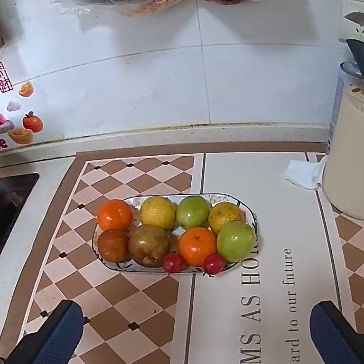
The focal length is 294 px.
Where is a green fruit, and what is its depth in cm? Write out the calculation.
Pixel: (191, 211)
Endpoints: (176, 213), (209, 213)
Apparent size = 209 - 176 = 33 px
Actual size ≈ 5.2 cm
Distance from the camera = focal length * actual size / apparent size = 294 * 5.2 / 33 = 46.3 cm
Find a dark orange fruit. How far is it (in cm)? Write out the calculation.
Pixel: (112, 245)
Endpoints: (111, 229), (114, 263)
Apparent size = sqrt((114 - 111)^2 + (263 - 229)^2) = 34 px
Actual size ≈ 5.2 cm
Distance from the camera = focal length * actual size / apparent size = 294 * 5.2 / 34 = 45.0 cm
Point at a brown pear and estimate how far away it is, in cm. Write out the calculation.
Pixel: (149, 245)
Endpoints: (128, 244), (170, 249)
Apparent size = sqrt((170 - 128)^2 + (249 - 244)^2) = 42 px
Actual size ≈ 6.3 cm
Distance from the camera = focal length * actual size / apparent size = 294 * 6.3 / 42 = 44.1 cm
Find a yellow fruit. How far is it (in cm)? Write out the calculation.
Pixel: (156, 211)
Endpoints: (140, 208), (175, 215)
Apparent size = sqrt((175 - 140)^2 + (215 - 208)^2) = 36 px
Actual size ≈ 5.7 cm
Distance from the camera = focal length * actual size / apparent size = 294 * 5.7 / 36 = 46.5 cm
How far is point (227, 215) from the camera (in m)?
0.440
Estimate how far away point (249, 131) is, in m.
0.620
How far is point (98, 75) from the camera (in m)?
0.534
